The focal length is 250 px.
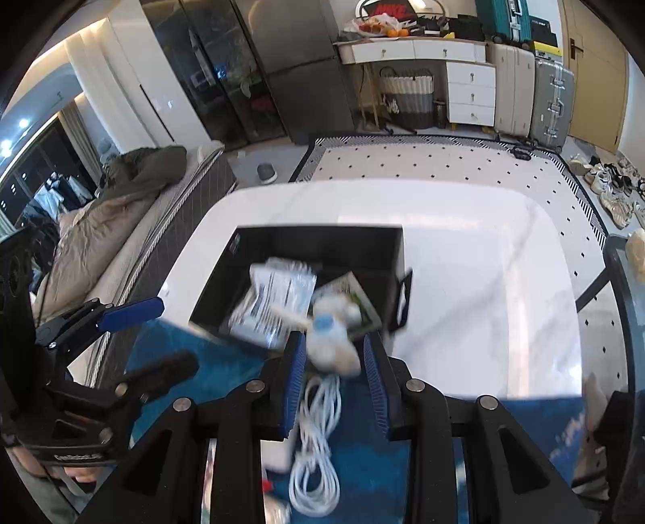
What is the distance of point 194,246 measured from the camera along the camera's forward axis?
360mm

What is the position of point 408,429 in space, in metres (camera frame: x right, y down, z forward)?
(0.023, 0.046, 0.063)

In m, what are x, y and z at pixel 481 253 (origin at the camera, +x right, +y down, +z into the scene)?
(0.157, -0.026, 0.229)

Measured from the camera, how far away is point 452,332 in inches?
7.71

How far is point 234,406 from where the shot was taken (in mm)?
65

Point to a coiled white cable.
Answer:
[319,443]

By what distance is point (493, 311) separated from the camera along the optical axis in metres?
0.194

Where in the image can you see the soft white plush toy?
[331, 343]

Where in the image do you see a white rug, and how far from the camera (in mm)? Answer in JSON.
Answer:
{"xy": [444, 165], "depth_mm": 1140}

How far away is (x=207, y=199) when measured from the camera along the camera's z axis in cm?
92.0

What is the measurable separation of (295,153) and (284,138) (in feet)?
1.004

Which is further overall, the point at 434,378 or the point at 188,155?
the point at 188,155

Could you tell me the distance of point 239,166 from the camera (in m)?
1.725

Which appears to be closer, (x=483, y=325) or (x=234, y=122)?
(x=483, y=325)

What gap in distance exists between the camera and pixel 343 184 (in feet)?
1.116

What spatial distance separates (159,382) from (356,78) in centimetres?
191.4

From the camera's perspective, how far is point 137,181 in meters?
0.653

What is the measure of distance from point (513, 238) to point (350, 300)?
201 millimetres

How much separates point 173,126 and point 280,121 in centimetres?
109.7
